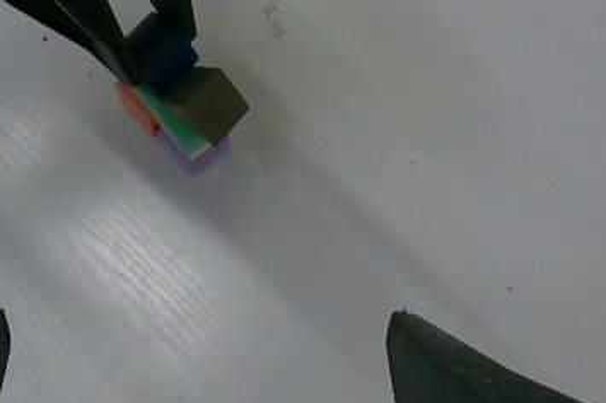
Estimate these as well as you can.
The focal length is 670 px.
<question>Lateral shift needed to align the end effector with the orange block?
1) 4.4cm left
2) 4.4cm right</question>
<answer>1)</answer>
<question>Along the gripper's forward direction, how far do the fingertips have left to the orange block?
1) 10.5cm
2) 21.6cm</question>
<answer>2)</answer>
